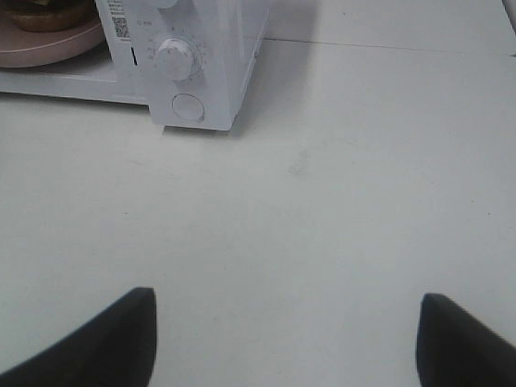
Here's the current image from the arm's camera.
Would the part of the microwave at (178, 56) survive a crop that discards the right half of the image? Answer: yes
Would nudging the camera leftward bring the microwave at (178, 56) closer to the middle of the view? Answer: yes
